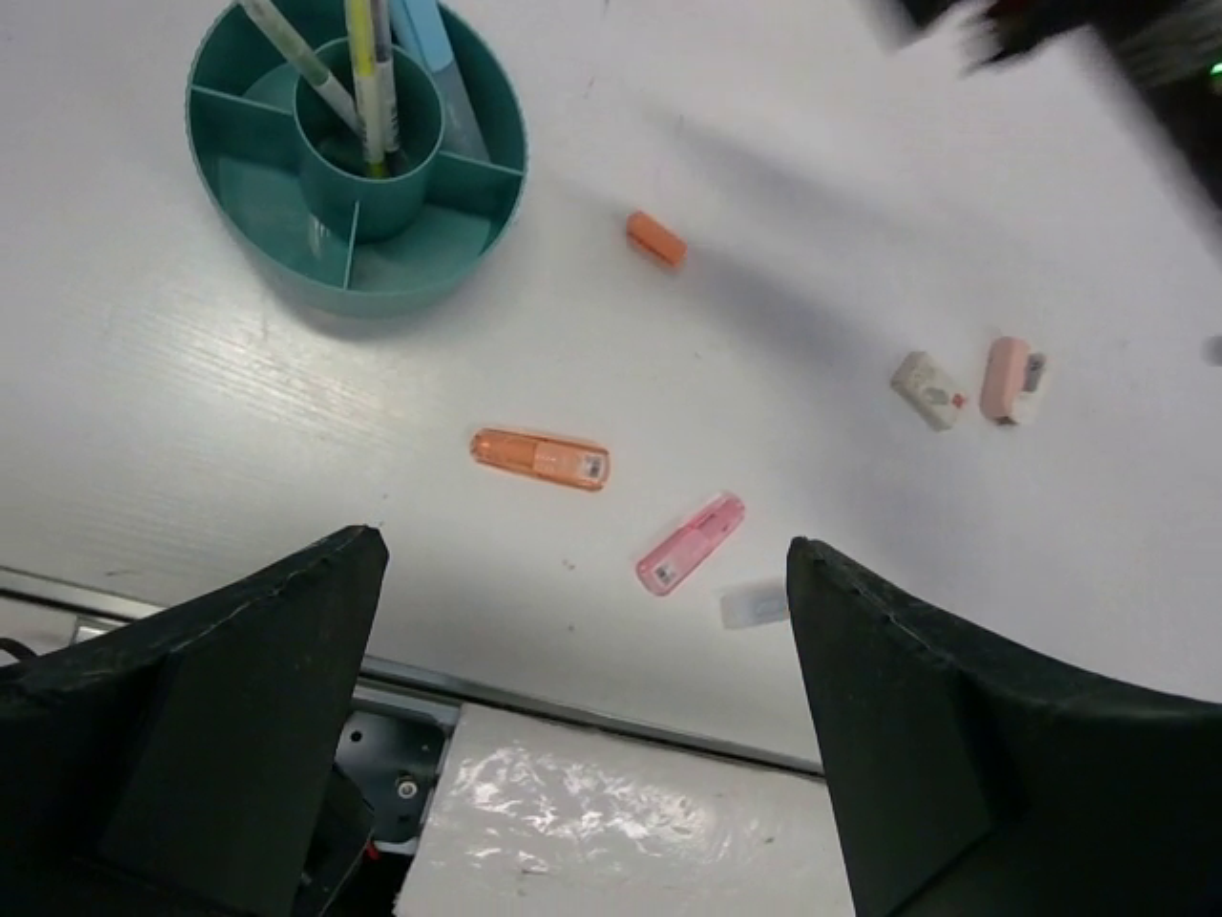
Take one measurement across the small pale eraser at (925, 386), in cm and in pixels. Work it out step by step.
True size ≈ 6.0 cm
Edges: (903, 363), (958, 419)
Apparent size = √((958 − 903)² + (419 − 363)²) = 78 px
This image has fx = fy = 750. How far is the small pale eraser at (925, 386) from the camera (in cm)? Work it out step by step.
Distance = focal length × true size / apparent size = 750 × 6.0 / 78 = 57.7 cm
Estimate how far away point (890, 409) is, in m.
0.552
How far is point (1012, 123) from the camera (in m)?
0.592
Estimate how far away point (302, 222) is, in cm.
39.5
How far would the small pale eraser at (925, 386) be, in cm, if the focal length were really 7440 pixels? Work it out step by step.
Distance = focal length × true size / apparent size = 7440 × 6.0 / 78 = 572.3 cm
